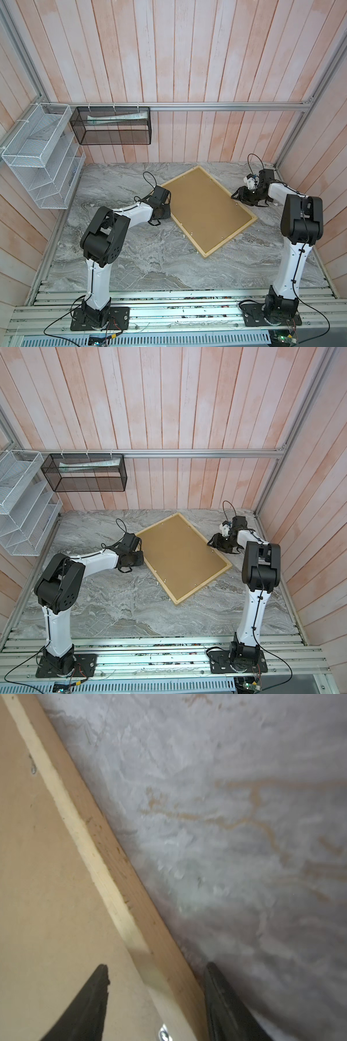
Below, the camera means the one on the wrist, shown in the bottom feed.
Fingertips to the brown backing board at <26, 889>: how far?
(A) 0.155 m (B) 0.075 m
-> (A)
